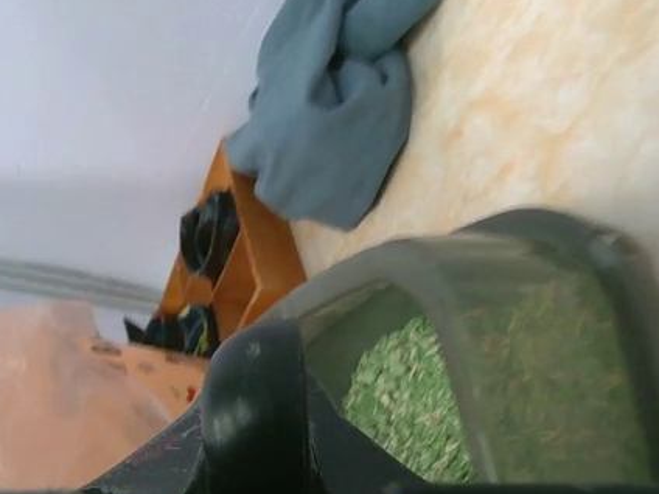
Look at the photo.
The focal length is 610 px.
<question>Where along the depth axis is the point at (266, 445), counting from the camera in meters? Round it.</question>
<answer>roughly 0.08 m</answer>
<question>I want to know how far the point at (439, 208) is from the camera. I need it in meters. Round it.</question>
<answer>roughly 0.38 m</answer>
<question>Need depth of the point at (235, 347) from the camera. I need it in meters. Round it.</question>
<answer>roughly 0.08 m</answer>
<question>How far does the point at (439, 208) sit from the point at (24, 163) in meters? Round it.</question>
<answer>roughly 0.54 m</answer>
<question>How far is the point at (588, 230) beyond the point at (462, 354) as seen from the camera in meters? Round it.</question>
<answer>roughly 0.03 m</answer>
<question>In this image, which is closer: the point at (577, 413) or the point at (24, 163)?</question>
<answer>the point at (577, 413)</answer>
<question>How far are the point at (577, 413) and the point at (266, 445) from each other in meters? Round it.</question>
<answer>roughly 0.11 m</answer>
